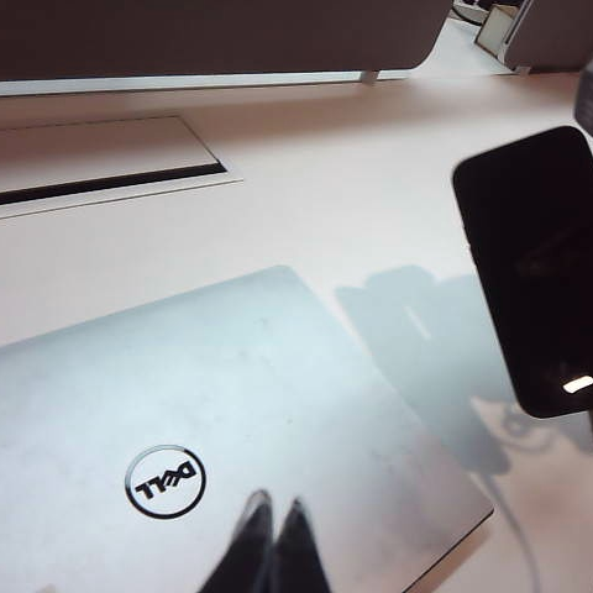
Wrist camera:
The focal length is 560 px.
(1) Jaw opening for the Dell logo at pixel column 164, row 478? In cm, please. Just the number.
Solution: 4.0
